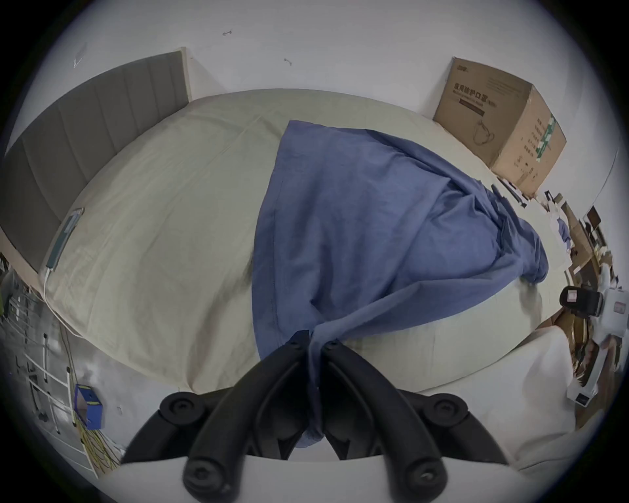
the spot at (443,210) depth (from camera) ... 231mm
line length the spot at (212,197) to the spot at (162,253) ... 96mm
less depth (the spot at (316,273) vs the spot at (384,227)) ... The spot at (316,273)
lens-to-spot at (212,197) distance ... 213mm
the spot at (186,141) camera range ... 313mm
the spot at (324,201) depth value ... 216mm
sensor-to-spot at (162,253) distance ... 161mm
